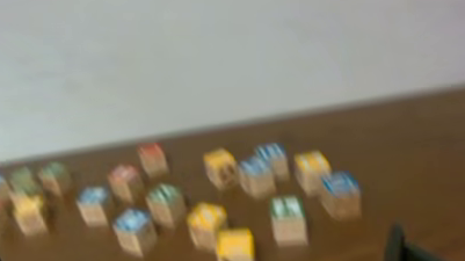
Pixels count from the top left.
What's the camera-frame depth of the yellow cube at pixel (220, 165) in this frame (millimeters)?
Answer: 462 millimeters
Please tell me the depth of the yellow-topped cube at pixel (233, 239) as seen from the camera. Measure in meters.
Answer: 0.337 meters
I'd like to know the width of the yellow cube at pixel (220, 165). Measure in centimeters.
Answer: 3.8 centimeters
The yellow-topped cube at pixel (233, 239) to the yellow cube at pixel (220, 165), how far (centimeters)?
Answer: 13.9 centimeters
